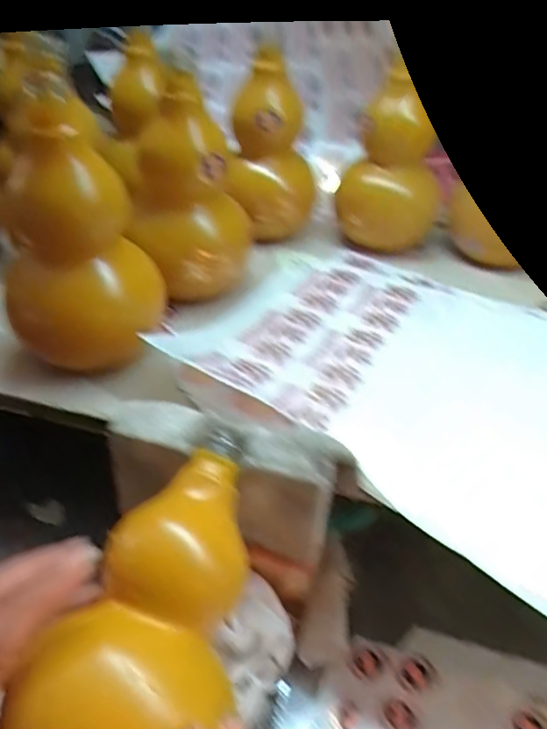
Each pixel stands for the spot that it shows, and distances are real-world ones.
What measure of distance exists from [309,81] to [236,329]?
1.160ft

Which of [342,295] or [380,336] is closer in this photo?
[380,336]

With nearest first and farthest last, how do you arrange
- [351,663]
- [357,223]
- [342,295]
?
[351,663]
[342,295]
[357,223]

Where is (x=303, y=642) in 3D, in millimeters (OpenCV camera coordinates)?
(20, 181, 369)

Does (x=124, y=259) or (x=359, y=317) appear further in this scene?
(x=359, y=317)

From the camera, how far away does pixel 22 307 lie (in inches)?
15.51

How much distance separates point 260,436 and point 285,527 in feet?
0.180

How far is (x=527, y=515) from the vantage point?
36.3 cm

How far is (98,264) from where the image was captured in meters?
0.355

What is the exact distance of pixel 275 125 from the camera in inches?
19.57

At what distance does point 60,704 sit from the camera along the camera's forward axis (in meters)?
0.227

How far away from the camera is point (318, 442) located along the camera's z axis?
303 mm

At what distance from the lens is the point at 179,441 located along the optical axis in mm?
315

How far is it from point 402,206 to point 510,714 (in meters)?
0.409

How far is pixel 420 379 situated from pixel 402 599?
17.6 centimetres

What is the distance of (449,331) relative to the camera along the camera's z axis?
448mm

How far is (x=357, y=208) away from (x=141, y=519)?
0.369m

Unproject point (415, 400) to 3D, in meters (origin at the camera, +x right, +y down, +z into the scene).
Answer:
(0.101, 0.026, 0.404)

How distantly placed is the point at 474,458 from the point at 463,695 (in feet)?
0.494

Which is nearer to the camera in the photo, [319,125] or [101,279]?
[101,279]

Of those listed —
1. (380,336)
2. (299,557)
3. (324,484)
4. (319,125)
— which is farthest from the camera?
(319,125)

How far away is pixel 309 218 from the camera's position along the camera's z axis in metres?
0.562

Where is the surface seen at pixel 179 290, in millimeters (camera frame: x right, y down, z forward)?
(-74, -58, 443)
